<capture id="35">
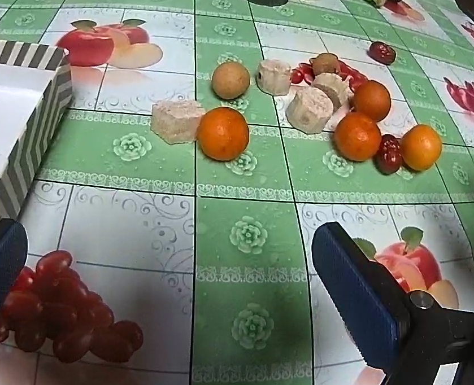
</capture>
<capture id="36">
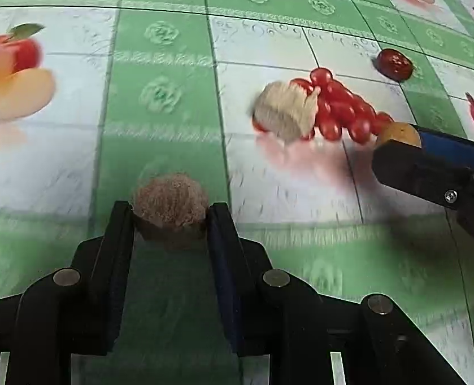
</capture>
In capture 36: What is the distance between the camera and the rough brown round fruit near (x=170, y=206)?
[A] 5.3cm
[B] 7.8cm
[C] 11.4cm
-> C
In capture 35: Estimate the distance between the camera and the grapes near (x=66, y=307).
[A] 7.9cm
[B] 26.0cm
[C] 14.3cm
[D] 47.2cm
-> C
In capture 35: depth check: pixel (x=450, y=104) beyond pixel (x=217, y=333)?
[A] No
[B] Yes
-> B
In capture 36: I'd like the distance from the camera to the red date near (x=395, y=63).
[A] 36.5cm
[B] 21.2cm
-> B
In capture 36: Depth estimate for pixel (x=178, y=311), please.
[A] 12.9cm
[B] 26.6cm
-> A
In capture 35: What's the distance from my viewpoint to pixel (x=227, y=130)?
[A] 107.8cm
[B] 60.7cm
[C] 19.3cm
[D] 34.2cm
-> C
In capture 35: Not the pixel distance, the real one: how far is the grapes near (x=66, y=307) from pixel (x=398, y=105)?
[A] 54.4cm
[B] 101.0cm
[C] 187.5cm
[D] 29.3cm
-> D
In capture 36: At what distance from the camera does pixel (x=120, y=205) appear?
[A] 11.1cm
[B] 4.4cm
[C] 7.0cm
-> A
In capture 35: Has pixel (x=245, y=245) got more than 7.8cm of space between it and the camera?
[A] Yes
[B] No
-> A
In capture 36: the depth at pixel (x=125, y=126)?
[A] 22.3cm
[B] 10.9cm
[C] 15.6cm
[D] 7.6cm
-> C
